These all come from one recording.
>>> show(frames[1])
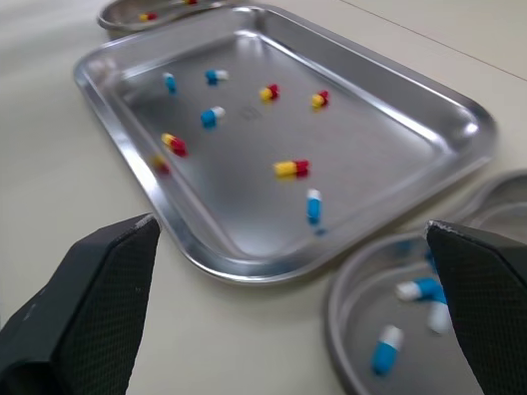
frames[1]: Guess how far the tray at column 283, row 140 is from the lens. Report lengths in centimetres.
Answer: around 28.0 centimetres
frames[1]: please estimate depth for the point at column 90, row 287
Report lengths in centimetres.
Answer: around 6.4 centimetres
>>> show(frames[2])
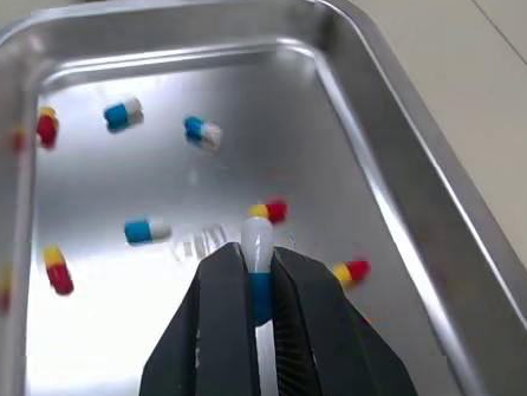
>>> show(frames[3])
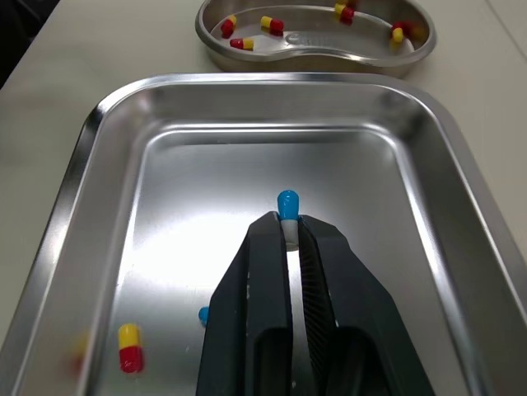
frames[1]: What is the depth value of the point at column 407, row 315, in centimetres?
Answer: around 17.6 centimetres
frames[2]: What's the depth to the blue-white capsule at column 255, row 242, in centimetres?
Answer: around 10.1 centimetres
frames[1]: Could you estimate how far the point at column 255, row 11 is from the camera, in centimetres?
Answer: around 39.8 centimetres
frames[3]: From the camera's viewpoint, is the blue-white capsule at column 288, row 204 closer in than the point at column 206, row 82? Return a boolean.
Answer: true
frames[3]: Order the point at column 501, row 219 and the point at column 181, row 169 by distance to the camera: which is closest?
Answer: the point at column 501, row 219
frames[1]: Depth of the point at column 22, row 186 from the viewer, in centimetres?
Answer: around 27.6 centimetres
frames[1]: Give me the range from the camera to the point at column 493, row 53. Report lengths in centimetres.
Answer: around 33.8 centimetres
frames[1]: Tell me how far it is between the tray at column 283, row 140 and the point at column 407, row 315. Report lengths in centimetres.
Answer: around 14.9 centimetres
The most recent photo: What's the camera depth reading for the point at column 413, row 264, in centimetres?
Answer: around 16.5 centimetres
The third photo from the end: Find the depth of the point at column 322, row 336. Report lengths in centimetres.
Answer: around 17.5 centimetres
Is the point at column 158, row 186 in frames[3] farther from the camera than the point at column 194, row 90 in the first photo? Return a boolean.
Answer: false
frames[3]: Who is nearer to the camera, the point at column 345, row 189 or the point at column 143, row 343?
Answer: the point at column 143, row 343
